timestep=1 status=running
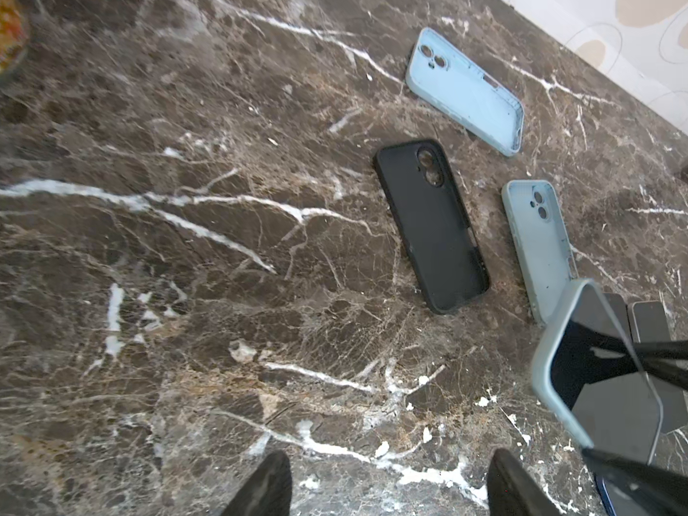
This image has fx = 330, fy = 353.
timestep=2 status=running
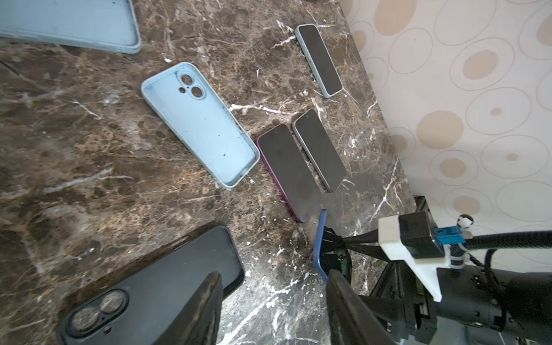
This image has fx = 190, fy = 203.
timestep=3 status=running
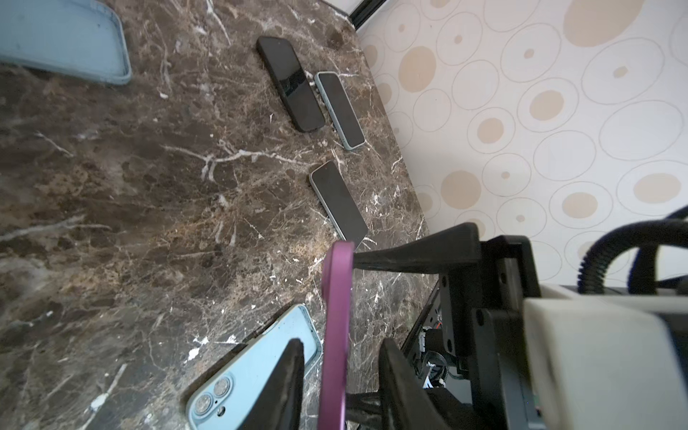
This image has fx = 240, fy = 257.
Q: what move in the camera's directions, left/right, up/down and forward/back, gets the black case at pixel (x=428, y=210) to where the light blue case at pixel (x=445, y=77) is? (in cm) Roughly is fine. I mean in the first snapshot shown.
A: Right: 2 centimetres, up: 14 centimetres and forward: 5 centimetres
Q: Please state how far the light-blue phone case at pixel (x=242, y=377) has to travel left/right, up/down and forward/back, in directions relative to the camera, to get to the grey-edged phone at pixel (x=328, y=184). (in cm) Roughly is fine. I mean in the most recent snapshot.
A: Right: 8 centimetres, up: 21 centimetres and forward: 16 centimetres
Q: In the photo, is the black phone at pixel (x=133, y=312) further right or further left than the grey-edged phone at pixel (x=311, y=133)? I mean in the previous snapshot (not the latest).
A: Left
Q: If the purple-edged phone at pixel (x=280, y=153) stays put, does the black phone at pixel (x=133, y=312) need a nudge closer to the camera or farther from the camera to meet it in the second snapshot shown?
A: Farther
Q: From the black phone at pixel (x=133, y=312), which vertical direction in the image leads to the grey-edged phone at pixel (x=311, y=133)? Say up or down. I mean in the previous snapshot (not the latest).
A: Up
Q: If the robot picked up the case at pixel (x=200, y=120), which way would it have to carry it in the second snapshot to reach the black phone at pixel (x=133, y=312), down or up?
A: Down
